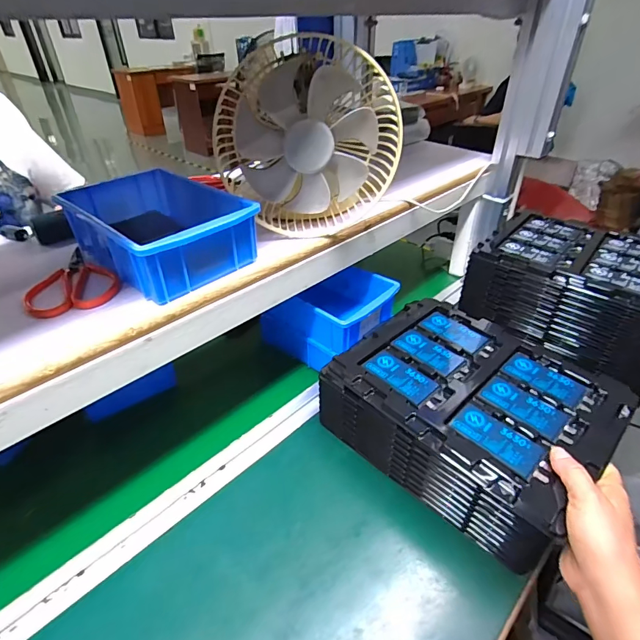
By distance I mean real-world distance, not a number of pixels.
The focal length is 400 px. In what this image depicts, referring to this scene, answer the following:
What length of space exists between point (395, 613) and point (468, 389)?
229 millimetres

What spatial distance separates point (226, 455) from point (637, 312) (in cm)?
56.2

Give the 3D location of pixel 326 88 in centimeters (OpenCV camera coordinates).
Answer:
(0.6, -23.3, 40.5)

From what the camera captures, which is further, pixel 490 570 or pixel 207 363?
pixel 207 363

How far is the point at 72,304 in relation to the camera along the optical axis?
0.37 meters

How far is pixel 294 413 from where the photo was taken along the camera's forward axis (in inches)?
21.81

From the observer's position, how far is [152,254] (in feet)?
1.11

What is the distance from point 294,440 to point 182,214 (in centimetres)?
32.1

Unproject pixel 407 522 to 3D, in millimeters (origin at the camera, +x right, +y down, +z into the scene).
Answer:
(94, 219, 437)

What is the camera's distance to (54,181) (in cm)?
84.1

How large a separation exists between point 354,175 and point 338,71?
10.8 cm

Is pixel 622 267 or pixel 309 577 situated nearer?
pixel 309 577

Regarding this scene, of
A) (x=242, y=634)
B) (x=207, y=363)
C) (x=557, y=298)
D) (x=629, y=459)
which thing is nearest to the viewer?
(x=242, y=634)

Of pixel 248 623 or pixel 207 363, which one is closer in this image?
pixel 248 623

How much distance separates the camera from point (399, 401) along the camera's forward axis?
43.8cm

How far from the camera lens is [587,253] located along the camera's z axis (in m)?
0.61

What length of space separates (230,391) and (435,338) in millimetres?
384

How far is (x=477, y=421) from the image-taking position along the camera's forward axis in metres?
0.42

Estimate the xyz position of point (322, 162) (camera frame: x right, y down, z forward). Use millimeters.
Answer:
(2, -170, 436)

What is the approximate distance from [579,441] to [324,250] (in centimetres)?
33.6

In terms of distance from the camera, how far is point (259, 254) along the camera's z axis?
17.78 inches

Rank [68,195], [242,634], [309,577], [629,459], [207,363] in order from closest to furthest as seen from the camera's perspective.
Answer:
[242,634], [309,577], [68,195], [207,363], [629,459]

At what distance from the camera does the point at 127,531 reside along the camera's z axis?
43.9cm
